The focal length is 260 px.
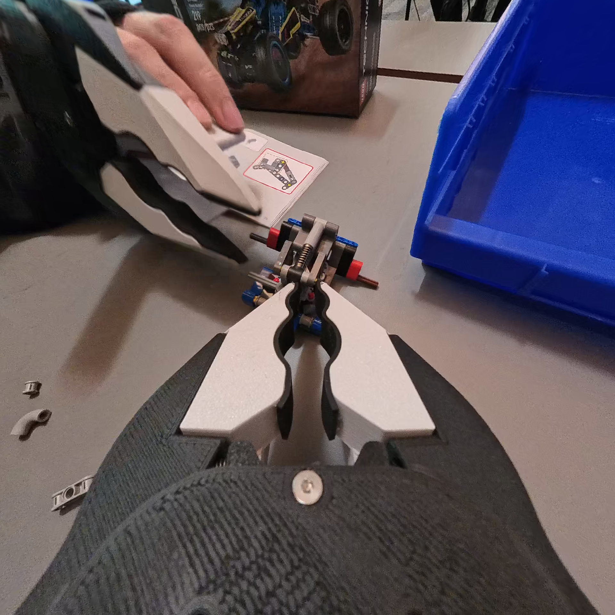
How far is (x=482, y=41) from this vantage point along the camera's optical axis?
34.5 cm

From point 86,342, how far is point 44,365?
0.032m

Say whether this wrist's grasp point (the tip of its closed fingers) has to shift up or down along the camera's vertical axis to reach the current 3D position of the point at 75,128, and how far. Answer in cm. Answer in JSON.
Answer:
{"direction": "up", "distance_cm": 8.1}

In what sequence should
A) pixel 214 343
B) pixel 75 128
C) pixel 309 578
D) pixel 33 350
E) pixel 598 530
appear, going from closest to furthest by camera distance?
pixel 309 578 → pixel 214 343 → pixel 598 530 → pixel 75 128 → pixel 33 350

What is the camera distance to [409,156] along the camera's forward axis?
0.254 metres

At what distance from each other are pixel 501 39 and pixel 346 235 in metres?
0.135

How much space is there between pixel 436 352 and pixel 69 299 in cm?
29.3

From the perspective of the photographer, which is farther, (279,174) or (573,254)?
(279,174)

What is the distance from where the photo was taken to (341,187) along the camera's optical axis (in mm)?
246

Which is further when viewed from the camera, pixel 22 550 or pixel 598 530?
pixel 22 550

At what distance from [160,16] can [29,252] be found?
253mm

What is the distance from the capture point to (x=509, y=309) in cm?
16.8

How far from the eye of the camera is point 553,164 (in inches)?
8.64

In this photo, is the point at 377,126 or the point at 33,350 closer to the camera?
the point at 33,350

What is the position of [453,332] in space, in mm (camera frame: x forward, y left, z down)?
(166, -94, 16)

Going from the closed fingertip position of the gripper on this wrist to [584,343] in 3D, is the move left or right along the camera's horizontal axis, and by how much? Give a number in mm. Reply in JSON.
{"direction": "right", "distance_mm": 163}

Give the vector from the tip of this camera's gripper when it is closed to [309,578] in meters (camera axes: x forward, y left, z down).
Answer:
(-0.113, 0.000, 0.056)

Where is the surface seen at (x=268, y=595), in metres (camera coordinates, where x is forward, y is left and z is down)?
(0.038, 0.006, 0.042)

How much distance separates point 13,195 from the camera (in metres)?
0.244

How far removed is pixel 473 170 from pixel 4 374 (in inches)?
16.31

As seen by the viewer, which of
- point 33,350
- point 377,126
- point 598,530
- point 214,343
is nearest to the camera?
point 214,343

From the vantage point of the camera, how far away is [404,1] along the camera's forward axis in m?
2.112

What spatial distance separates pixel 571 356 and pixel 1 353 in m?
0.400

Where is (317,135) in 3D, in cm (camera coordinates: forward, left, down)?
(29.3, -1.1, -19.6)

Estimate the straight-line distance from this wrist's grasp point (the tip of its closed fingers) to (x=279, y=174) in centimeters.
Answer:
16.5

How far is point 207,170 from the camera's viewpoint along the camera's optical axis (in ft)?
0.372

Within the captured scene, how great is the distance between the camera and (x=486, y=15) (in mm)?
1455
